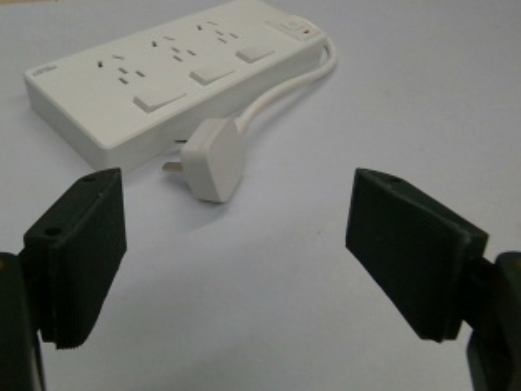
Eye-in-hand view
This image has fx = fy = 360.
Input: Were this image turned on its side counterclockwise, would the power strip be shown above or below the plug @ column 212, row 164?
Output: below
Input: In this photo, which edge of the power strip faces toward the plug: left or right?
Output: right
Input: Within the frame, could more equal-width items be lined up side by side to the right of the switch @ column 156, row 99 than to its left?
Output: yes
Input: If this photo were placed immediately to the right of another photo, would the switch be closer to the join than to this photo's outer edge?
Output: yes
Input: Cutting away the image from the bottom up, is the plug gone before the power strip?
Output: yes
